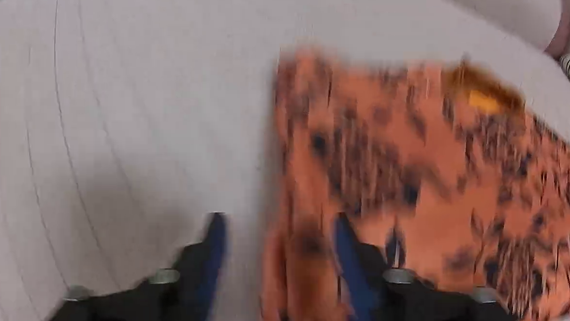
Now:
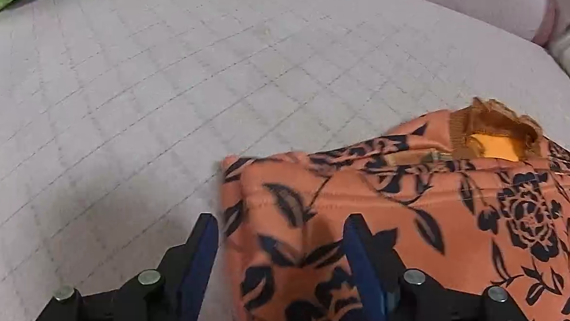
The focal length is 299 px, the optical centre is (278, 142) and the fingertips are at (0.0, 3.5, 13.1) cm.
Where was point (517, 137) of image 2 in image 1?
[502, 103]
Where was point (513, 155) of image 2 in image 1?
[495, 109]
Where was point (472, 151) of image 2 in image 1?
[459, 98]
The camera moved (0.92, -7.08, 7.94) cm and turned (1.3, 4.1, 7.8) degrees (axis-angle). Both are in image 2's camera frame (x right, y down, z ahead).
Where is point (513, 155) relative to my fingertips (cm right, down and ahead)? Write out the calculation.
Match in image 1: (495, 109)
Lens distortion: too large to triangulate
Depth by eye ≈ 22.3 cm
Right of the camera ≈ 22.8 cm
Down from the camera ≈ 1.2 cm
From the fingertips = (right, down, depth) − fingertips = (22.8, 1.2, 22.3) − (0.0, 3.5, 13.1) = (22.8, -2.3, 9.2) cm
Between the fingers? no
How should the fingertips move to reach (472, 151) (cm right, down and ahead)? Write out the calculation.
Match in image 1: (459, 98)
Lens distortion: too large to triangulate
Depth by eye ≈ 20.7 cm
Right of the camera ≈ 15.9 cm
Down from the camera ≈ 0.7 cm
From the fingertips = (right, down, depth) − fingertips = (15.9, 0.7, 20.7) − (0.0, 3.5, 13.1) = (15.9, -2.8, 7.6) cm
Between the fingers? no
